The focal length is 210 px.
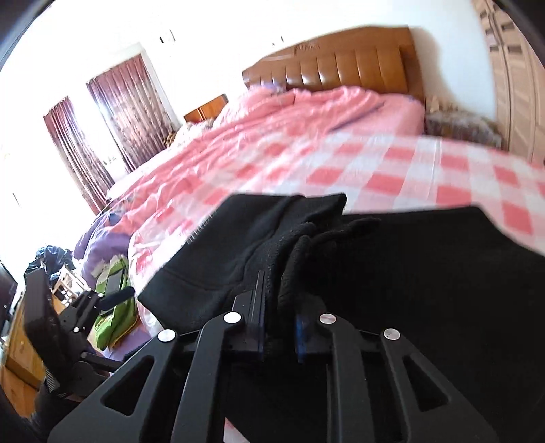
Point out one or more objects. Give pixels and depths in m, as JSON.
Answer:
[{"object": "black pants", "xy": [392, 273], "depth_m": 0.150}, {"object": "green bag", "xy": [108, 332], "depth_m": 0.320}]

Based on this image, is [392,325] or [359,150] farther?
[359,150]

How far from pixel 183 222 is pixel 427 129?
4.539 ft

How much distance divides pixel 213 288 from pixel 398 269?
6.54 inches

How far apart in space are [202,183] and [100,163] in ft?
12.658

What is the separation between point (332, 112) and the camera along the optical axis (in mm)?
892

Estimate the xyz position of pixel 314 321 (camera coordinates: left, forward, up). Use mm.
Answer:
(-16, 77, -38)

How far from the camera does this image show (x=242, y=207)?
0.858 ft

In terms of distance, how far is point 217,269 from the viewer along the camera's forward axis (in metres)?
0.205

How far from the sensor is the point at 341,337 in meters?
0.064

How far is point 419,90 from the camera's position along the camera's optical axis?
3.194 feet

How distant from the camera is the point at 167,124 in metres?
3.583

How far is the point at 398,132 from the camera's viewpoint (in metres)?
0.670

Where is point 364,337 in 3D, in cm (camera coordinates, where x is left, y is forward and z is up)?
(-3.6, 7.0, -4.4)

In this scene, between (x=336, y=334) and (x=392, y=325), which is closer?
(x=336, y=334)

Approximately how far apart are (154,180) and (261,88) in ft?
4.152

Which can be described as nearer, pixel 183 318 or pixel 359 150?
pixel 183 318

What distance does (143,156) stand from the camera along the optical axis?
345.1 cm
